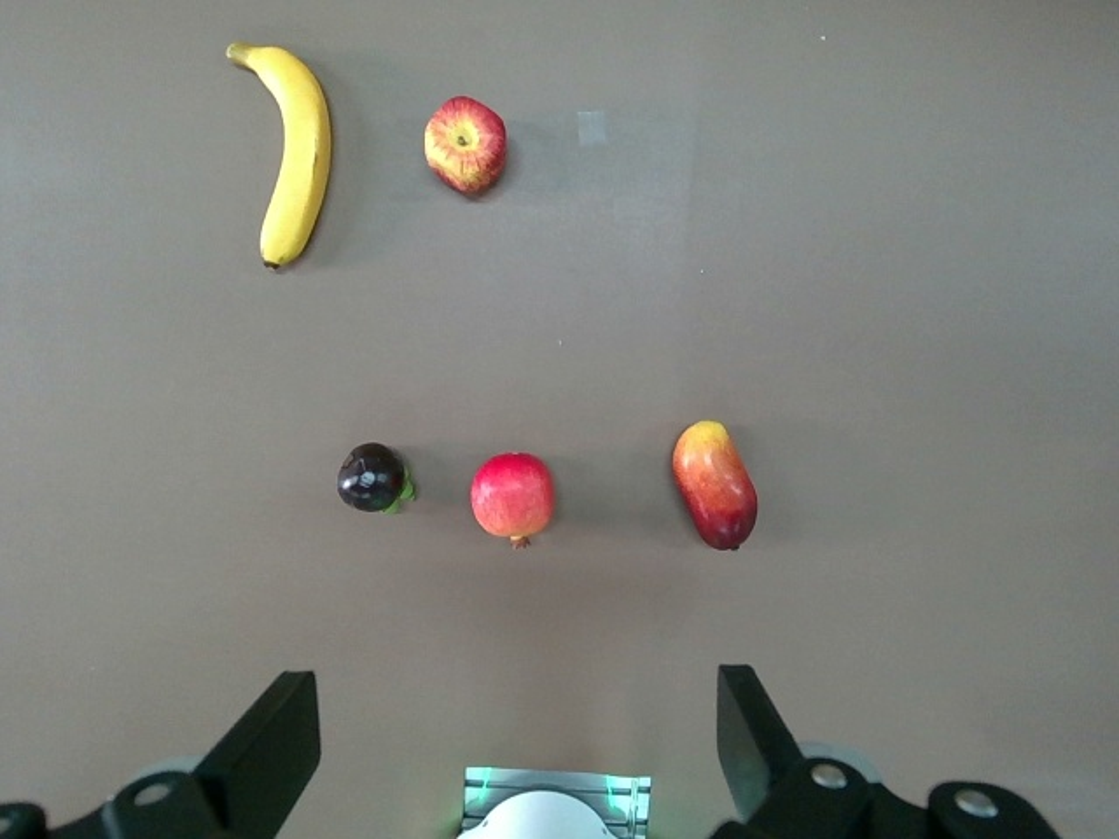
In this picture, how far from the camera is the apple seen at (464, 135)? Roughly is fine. 55 cm.
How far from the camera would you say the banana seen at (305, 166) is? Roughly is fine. 58 cm.
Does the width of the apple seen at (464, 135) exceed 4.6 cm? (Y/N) Y.
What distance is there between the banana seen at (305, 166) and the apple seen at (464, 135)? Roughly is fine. 15 cm.
